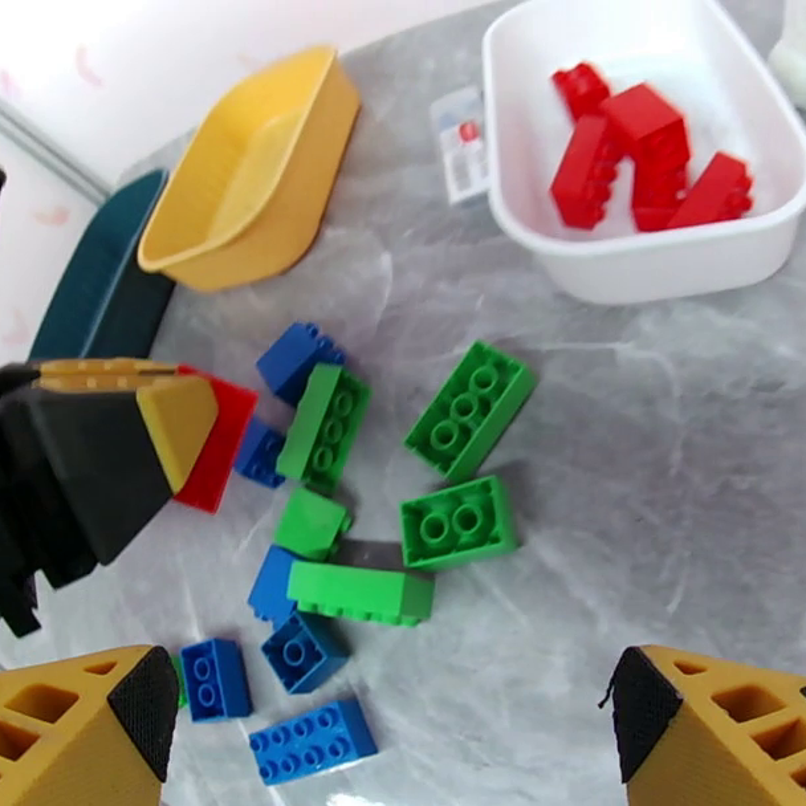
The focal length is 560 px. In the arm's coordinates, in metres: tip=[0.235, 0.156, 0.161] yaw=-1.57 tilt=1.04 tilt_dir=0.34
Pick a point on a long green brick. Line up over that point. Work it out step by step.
Long green brick: at (491, 385)
Where the gripper would land: (572, 664)
Offset right in the image ≈ -0.021 m
Offset up in the image ≈ 0.130 m
Image right, in the arm's axes = (cos(yaw), sin(yaw)) = (cos(-1.57), sin(-1.57)) = (0.001, -1.000)
Image up, in the arm's axes = (-sin(yaw), cos(yaw)) = (1.000, 0.001)
Move = offset right * image right + offset up * image up = -0.021 * (0.001, -1.000) + 0.130 * (1.000, 0.001) = (0.130, 0.021) m
Goal = tip + move = (0.235, 0.156) + (0.130, 0.021) = (0.365, 0.177) m
Length of the move = sqrt(0.130^2 + 0.021^2) = 0.132 m
Lined up before the move (within 0.02 m)? 0.132 >= 0.02, so no
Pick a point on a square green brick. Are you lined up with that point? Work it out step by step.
Square green brick: at (454, 526)
Where the gripper would land: (572, 664)
Offset right in the image ≈ -0.045 m
Offset up in the image ≈ 0.066 m
Image right, in the arm's axes = (cos(yaw), sin(yaw)) = (cos(-1.57), sin(-1.57)) = (0.001, -1.000)
Image up, in the arm's axes = (-sin(yaw), cos(yaw)) = (1.000, 0.001)
Move = offset right * image right + offset up * image up = -0.045 * (0.001, -1.000) + 0.066 * (1.000, 0.001) = (0.066, 0.045) m
Goal = tip + move = (0.235, 0.156) + (0.066, 0.045) = (0.301, 0.201) m
Length of the move = sqrt(0.066^2 + 0.045^2) = 0.080 m
Lined up (within 0.02 m)? 0.080 >= 0.02, so no
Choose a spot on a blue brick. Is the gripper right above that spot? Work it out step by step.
Blue brick: at (329, 737)
Where the gripper would land: (572, 664)
Offset right in the image ≈ -0.112 m
Offset up in the image ≈ -0.032 m
Image right, in the arm's axes = (cos(yaw), sin(yaw)) = (cos(-1.57), sin(-1.57)) = (0.001, -1.000)
Image up, in the arm's axes = (-sin(yaw), cos(yaw)) = (1.000, 0.001)
Move = offset right * image right + offset up * image up = -0.112 * (0.001, -1.000) + (-0.032) * (1.000, 0.001) = (-0.032, 0.112) m
Goal = tip + move = (0.235, 0.156) + (-0.032, 0.112) = (0.203, 0.268) m
Length of the move = sqrt((-0.032)^2 + 0.112^2) = 0.116 m
Lined up (within 0.02 m)? 0.116 >= 0.02, so no
